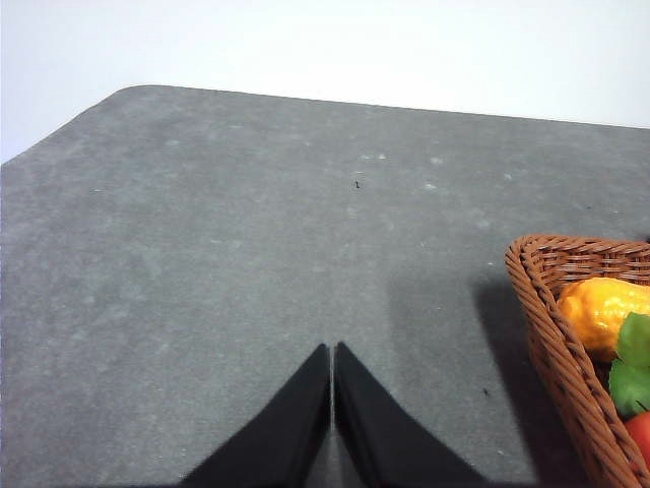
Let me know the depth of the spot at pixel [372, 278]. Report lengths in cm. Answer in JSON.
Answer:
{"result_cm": 35.3}
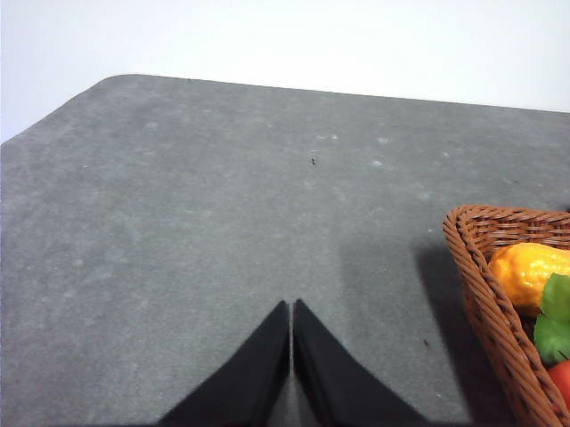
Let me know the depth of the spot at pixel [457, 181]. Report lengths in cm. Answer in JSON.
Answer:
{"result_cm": 47.5}
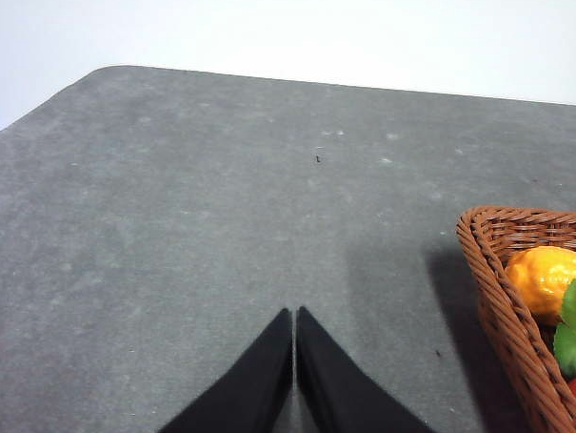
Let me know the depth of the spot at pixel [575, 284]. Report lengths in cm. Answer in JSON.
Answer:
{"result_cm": 21.5}
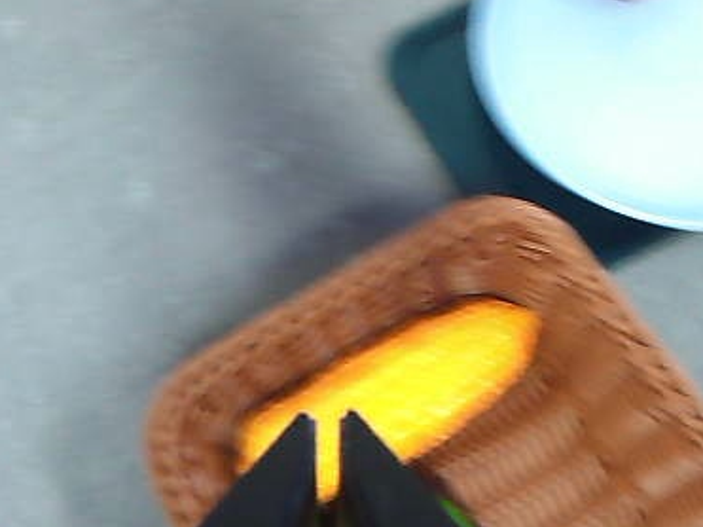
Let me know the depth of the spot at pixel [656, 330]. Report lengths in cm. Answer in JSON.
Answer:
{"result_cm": 40.6}
